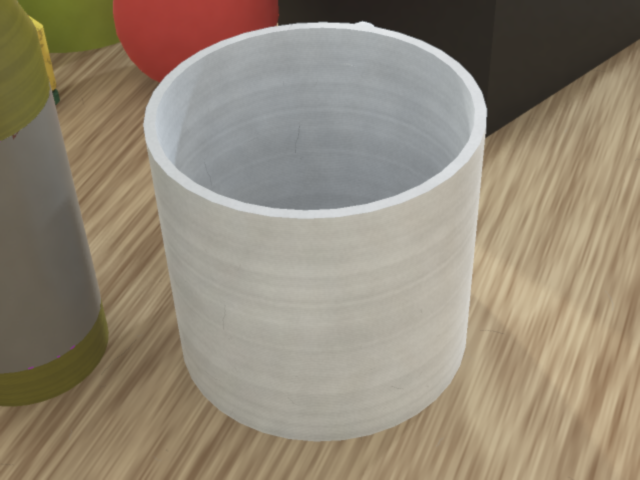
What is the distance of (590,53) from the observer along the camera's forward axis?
0.426 m

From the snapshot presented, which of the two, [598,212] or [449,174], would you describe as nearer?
[449,174]

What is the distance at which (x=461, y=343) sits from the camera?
306 mm

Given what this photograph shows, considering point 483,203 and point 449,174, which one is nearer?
point 449,174

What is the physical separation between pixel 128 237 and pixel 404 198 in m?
0.149

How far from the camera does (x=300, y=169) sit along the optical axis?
0.338 metres

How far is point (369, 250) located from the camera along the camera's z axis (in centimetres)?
24.8

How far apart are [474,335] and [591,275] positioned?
4.9cm

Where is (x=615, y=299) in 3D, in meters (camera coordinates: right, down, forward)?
(0.096, 0.019, 0.333)

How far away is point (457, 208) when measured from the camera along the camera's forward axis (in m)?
0.260

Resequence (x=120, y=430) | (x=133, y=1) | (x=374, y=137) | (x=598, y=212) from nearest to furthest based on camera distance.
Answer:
1. (x=120, y=430)
2. (x=374, y=137)
3. (x=598, y=212)
4. (x=133, y=1)

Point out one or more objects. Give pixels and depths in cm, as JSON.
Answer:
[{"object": "mug", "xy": [327, 279], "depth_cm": 25.2}]

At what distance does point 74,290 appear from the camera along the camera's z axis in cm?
29.5

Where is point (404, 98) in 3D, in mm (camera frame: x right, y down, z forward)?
(25, -43, 309)

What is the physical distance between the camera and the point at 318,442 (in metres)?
0.293

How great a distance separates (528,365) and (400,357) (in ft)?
0.178

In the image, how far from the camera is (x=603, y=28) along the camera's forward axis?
423 mm

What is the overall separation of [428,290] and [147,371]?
0.321ft
